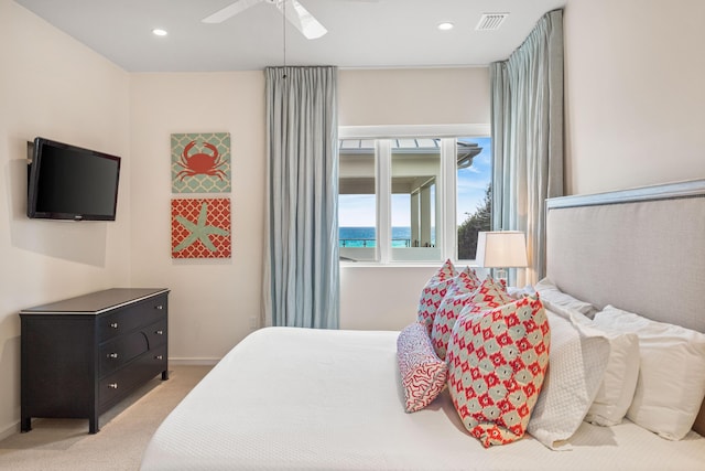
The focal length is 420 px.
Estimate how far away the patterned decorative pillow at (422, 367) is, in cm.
158.6
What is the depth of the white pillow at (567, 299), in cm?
227.0
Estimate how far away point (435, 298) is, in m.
2.217
